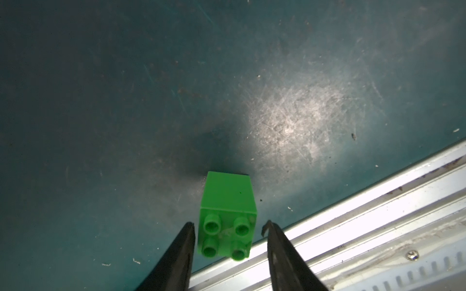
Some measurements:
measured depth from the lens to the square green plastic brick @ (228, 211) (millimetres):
83
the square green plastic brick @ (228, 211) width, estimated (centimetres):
2.9
